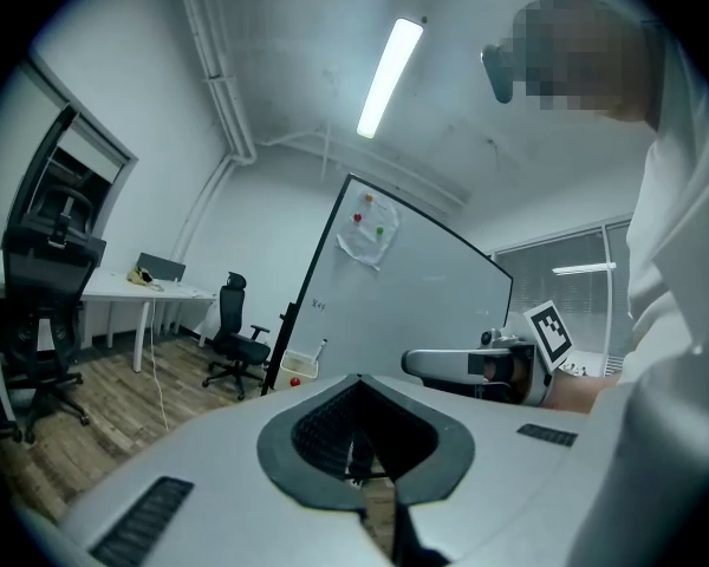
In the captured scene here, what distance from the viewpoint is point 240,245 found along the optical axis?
2.256 m

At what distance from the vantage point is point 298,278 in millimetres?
2448

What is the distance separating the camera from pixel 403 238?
0.742m

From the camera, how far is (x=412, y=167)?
2.557m

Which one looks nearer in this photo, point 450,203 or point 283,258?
point 283,258

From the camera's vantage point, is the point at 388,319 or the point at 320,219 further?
the point at 320,219

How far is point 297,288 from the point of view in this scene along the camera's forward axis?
2434 millimetres

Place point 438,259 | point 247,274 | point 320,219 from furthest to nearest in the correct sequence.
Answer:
point 320,219 > point 247,274 > point 438,259

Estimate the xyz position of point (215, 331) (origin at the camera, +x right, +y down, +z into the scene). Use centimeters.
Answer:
(-195.1, 66.2, 210.4)

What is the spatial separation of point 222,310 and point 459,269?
191.3cm

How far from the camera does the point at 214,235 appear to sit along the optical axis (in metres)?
2.148

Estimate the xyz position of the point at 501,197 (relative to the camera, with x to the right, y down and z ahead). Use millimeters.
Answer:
(2027, -1202, 1925)

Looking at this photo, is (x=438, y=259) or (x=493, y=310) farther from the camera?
(x=493, y=310)

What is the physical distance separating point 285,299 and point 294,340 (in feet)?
6.337

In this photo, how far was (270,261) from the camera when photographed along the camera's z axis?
7.751 feet

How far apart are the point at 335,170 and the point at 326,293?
282.4 cm

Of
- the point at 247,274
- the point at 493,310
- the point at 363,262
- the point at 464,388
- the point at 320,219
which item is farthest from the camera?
the point at 320,219

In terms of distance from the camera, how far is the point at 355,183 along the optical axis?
69.5 cm

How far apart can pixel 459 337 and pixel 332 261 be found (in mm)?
722

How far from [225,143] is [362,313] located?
3.021 m

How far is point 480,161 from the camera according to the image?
6.387 ft

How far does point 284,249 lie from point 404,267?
83.33 inches

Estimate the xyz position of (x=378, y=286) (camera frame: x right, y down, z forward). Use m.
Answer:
(0.095, 0.012, 0.699)
